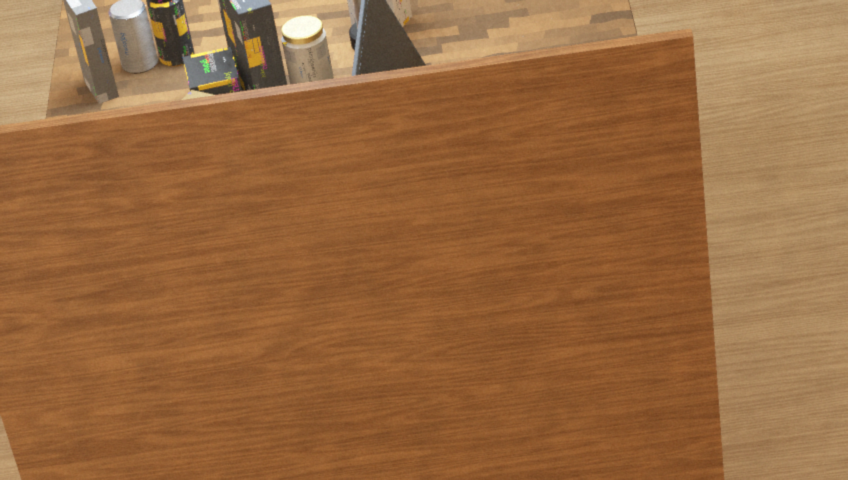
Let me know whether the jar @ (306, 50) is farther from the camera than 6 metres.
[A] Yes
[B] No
B
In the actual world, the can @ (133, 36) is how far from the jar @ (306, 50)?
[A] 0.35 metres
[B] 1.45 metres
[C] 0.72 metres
A
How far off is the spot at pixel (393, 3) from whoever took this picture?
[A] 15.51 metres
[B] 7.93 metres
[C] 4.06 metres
C
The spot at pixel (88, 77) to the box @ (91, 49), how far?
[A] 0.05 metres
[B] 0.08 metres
B
